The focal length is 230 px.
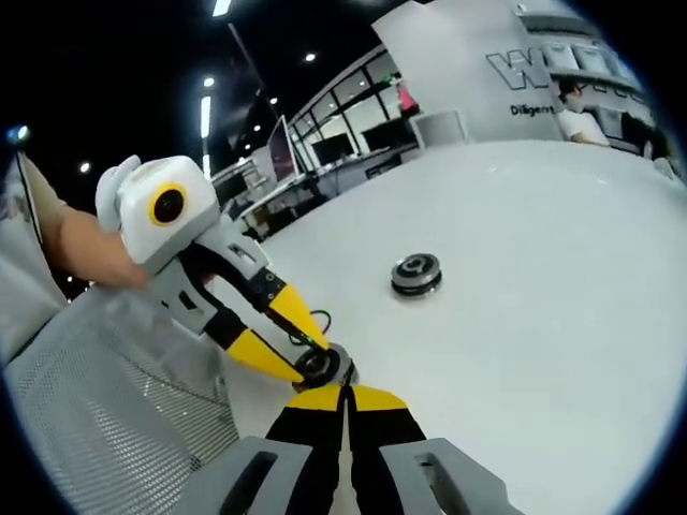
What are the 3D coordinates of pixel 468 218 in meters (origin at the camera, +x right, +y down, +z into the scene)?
(0.156, -0.069, 0.253)

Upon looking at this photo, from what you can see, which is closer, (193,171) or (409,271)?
(193,171)

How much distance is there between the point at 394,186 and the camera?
1.778ft

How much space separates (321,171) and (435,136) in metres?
1.409

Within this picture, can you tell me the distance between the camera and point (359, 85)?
274.4cm

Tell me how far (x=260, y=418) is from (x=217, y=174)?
17.016 ft

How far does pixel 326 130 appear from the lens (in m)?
3.722

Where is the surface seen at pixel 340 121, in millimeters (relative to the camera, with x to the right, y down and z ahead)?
(-97, -2704, 3432)

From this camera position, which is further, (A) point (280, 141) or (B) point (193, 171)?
(A) point (280, 141)

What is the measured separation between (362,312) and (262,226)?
353.3 cm

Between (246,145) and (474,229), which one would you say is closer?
(474,229)

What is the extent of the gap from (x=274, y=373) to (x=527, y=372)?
14.6 cm

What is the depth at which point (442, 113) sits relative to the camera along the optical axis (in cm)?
127.5

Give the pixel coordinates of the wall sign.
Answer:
(537, 70)

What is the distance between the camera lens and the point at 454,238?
22.9 cm

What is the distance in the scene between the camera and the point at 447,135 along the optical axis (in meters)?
1.398

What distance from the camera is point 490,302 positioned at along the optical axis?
13.9 cm

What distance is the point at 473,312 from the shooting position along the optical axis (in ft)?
0.456
